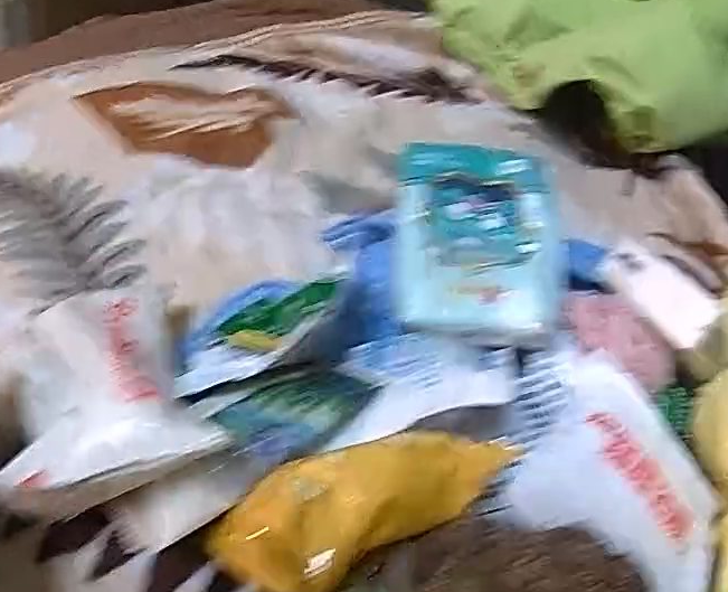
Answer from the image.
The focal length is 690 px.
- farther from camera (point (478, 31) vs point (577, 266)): point (478, 31)
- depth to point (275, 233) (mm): 326
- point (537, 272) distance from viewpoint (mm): 233
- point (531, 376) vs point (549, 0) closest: point (531, 376)
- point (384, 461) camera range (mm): 172
